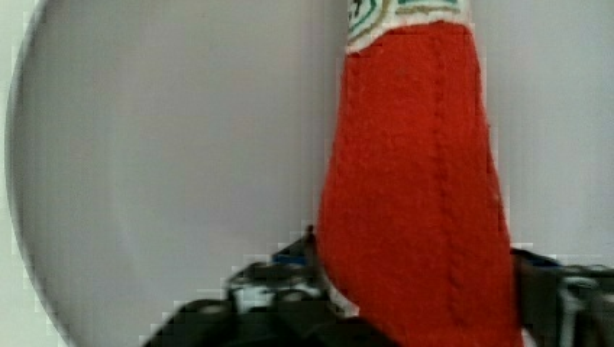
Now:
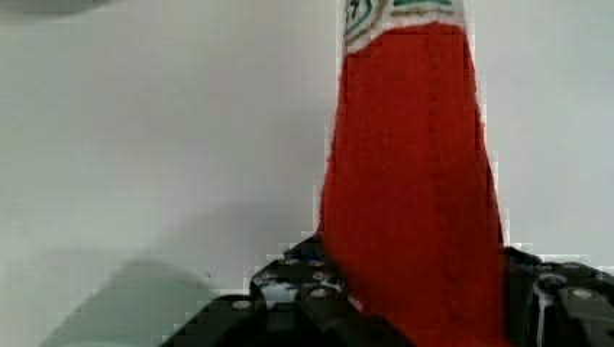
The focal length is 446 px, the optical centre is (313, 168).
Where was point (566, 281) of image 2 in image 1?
on the gripper
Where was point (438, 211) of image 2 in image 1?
moved
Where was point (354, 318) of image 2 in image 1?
on the gripper
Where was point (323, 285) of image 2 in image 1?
on the gripper
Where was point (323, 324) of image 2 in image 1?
on the gripper
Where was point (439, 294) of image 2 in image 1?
moved
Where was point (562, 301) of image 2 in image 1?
on the gripper
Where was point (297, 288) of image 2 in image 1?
on the gripper
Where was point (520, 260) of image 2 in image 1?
on the gripper
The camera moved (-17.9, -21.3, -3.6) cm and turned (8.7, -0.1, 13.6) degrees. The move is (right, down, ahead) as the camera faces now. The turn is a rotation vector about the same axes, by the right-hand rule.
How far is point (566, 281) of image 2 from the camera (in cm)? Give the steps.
Match in image 1: it moves with the camera, so can't triangulate
Depth by eye ≈ 12.5 cm
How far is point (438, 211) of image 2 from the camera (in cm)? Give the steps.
Match in image 1: it moved, so can't triangulate
Depth by eye ≈ 12.9 cm
